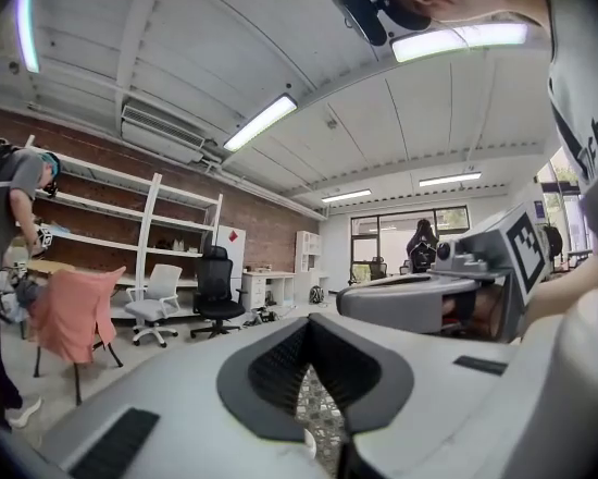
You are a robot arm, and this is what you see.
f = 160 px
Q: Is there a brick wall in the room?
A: Yes, there is a brown brick wall behind the shelves.
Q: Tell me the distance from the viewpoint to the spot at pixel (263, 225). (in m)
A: 3.78 metres
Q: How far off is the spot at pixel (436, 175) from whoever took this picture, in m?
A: 2.67 metres
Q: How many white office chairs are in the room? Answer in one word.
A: One
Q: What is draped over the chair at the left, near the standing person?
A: A pink piece of fabric is draped over that chair.
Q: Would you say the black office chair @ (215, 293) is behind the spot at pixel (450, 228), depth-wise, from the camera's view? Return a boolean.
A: false
